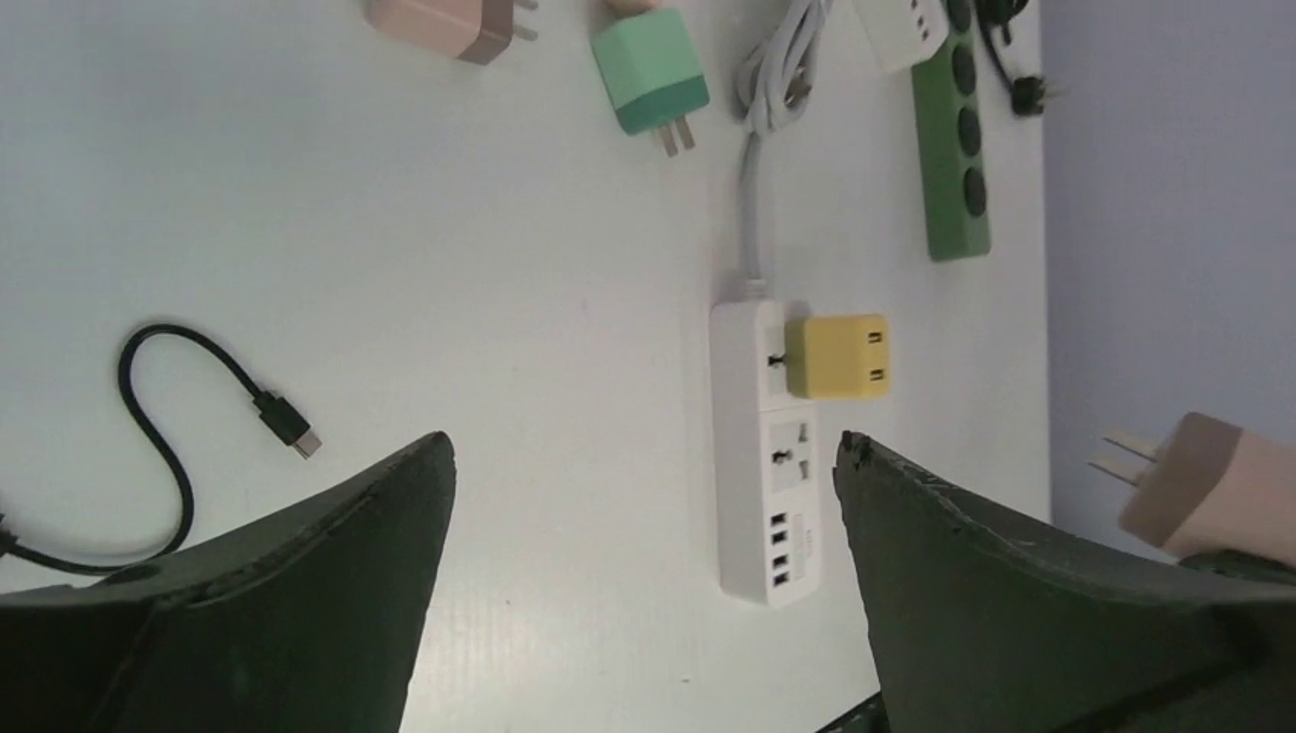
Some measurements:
From this view, does the white power strip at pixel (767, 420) appear narrower than 23 mm?
No
Does the yellow plug have a width larger than 20 mm?
Yes
If the yellow plug at pixel (839, 347) had to go to where the white power strip at pixel (767, 420) is, what would the move be in the camera's left/right, up/down and forward/back directions? Answer in mm. Use signs: + is right and up and forward.
[-33, -36, 12]
